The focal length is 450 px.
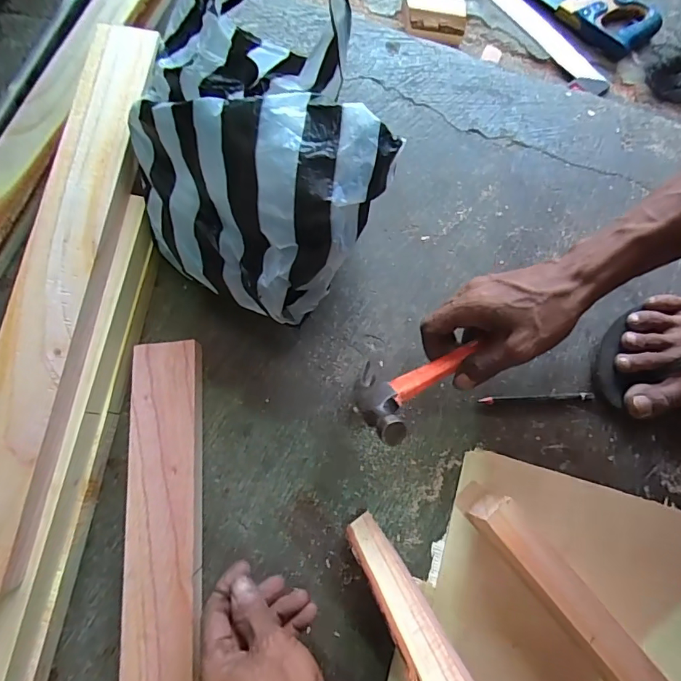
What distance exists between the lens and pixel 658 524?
423 mm

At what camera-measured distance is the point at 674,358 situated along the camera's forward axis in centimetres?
43.7

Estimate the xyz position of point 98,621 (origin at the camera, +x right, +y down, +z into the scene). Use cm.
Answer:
(-21.4, 24.8, 39.7)

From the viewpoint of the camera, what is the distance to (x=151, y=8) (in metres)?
0.516

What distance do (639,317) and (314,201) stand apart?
35.8 centimetres

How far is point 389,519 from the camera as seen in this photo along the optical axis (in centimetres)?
42.6

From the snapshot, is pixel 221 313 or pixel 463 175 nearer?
pixel 221 313

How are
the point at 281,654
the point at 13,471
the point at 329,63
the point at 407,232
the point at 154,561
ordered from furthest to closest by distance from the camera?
the point at 407,232
the point at 329,63
the point at 154,561
the point at 13,471
the point at 281,654

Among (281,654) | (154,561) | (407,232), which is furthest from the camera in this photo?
(407,232)

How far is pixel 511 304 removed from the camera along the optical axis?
343 mm

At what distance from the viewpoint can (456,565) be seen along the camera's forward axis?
0.411m

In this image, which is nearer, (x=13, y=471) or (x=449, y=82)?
(x=13, y=471)

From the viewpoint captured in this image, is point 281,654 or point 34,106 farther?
point 34,106

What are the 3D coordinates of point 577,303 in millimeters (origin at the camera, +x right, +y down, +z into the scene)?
(176, -28, 333)

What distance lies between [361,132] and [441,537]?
0.356 m

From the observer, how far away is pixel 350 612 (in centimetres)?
40.6

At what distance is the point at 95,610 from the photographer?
0.398m

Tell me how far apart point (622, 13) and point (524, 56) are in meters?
0.178

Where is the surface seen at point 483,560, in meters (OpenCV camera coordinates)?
(0.132, 0.203, 0.416)

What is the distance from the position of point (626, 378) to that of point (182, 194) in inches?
17.93

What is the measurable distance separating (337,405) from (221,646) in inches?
8.49

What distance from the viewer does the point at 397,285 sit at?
0.481m

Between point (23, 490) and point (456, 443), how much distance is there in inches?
14.49
